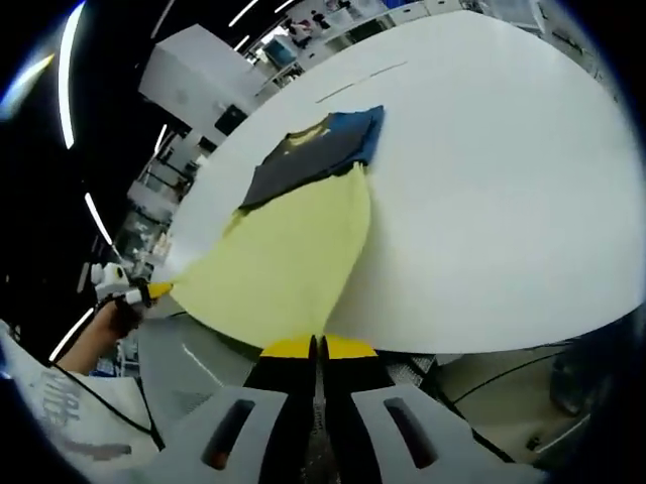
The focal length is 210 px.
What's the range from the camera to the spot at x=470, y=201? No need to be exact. ~16 centimetres
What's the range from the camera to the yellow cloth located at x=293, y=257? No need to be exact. ~23 centimetres
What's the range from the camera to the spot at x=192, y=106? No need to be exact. ~233 centimetres
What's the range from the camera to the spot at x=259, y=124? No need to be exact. ~83 centimetres
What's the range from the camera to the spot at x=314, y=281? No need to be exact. ~20 centimetres
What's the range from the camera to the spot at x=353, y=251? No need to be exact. ~20 centimetres
